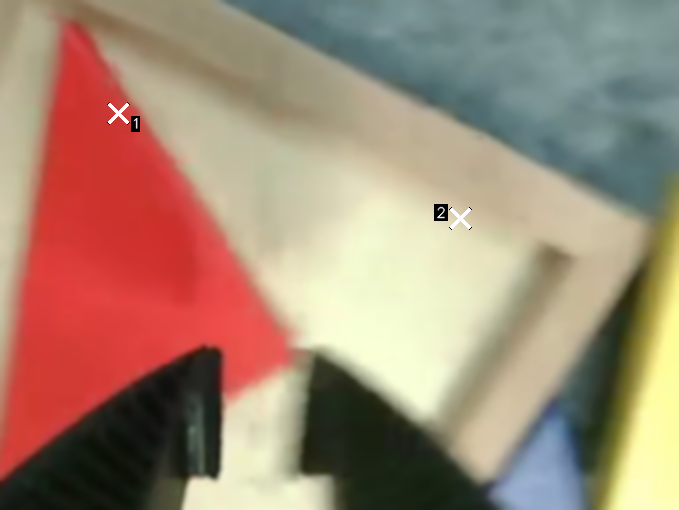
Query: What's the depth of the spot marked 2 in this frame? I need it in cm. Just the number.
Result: 14.0
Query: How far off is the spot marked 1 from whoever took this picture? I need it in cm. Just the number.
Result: 12.9
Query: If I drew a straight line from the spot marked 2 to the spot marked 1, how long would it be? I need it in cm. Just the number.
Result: 6.1
